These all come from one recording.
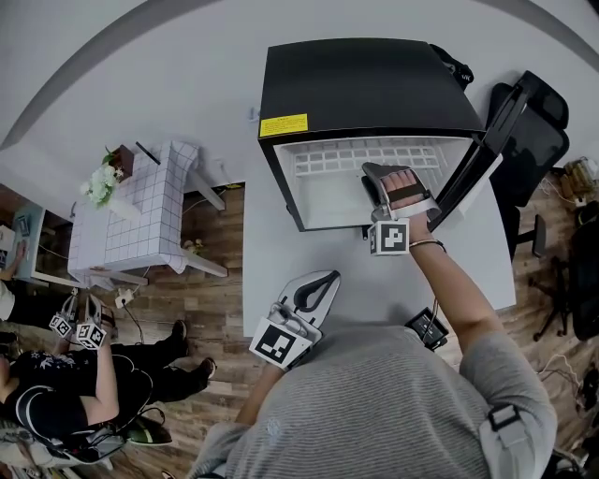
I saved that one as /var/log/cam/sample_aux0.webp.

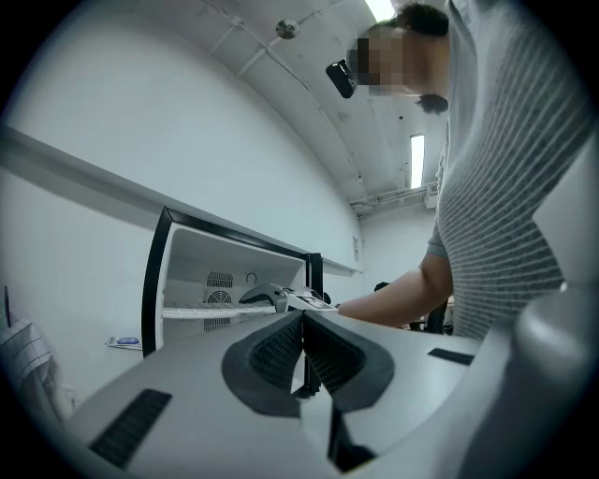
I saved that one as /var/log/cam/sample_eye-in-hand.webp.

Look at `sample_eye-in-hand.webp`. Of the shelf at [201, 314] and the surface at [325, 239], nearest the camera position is the shelf at [201, 314].
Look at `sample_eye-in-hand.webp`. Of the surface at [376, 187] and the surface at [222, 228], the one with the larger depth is the surface at [376, 187].
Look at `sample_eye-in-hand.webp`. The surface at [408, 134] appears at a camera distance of 5.7ft.
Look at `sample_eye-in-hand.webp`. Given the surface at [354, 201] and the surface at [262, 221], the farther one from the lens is the surface at [354, 201].
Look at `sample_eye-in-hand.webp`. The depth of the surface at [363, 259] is 12.0ft.
